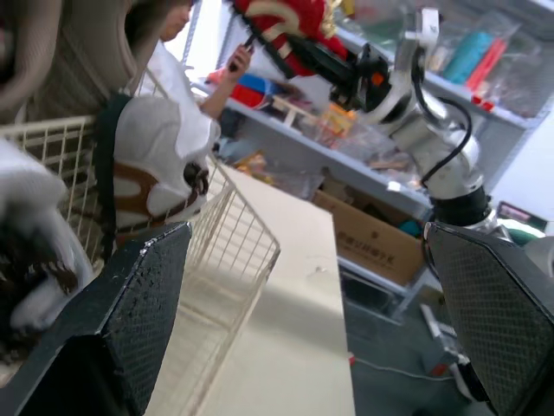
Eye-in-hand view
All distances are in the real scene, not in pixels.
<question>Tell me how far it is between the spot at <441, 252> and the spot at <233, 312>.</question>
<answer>0.321 metres.</answer>
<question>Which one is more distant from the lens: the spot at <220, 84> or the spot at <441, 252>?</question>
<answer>The spot at <220, 84>.</answer>
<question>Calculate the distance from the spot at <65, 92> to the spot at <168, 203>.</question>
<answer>0.087 metres.</answer>
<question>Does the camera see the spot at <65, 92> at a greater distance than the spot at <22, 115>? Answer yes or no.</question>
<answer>Yes.</answer>
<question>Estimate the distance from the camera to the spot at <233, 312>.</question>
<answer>0.384 metres.</answer>
